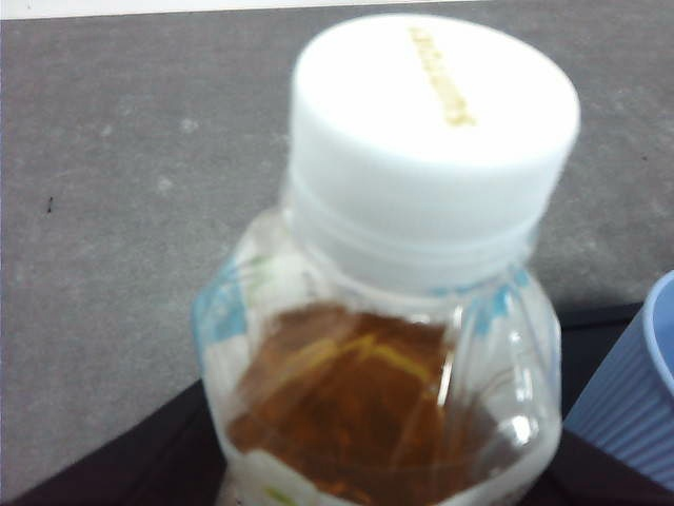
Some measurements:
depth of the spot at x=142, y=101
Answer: 410 mm or so.
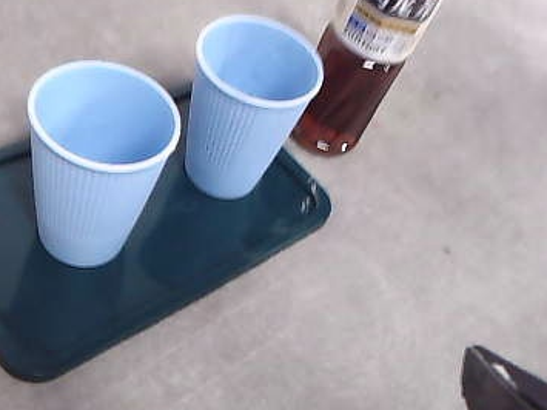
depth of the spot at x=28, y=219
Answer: 441 mm or so.
